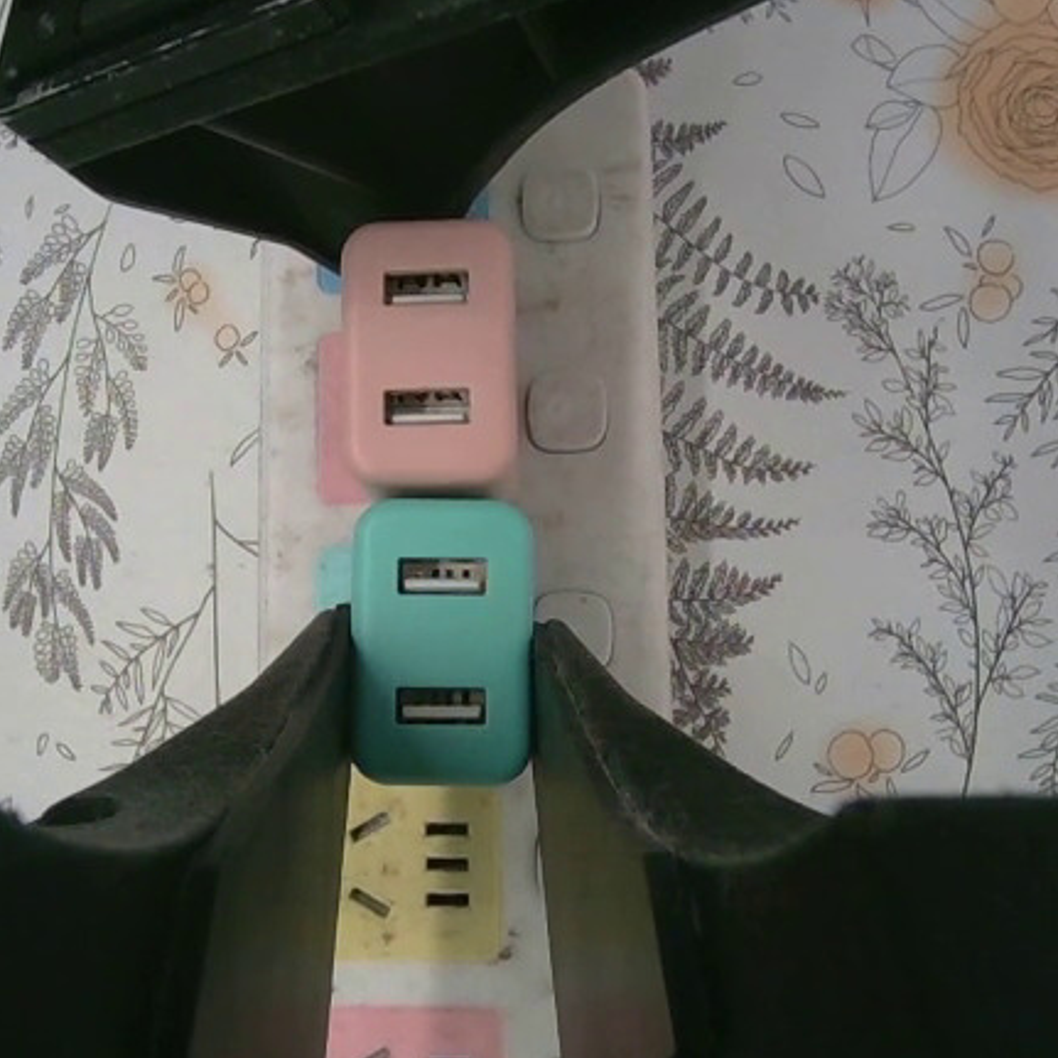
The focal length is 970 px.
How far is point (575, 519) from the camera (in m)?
0.18
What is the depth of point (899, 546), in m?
0.21
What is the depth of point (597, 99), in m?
0.19
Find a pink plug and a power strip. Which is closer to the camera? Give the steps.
Pink plug: at (430, 384), depth ≈ 14.0 cm
Power strip: at (610, 494), depth ≈ 18.3 cm
Compare the depths: 14.0 < 18.3
Closer to the camera: pink plug
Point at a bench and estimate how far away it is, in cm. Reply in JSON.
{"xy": [892, 420], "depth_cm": 21.2}
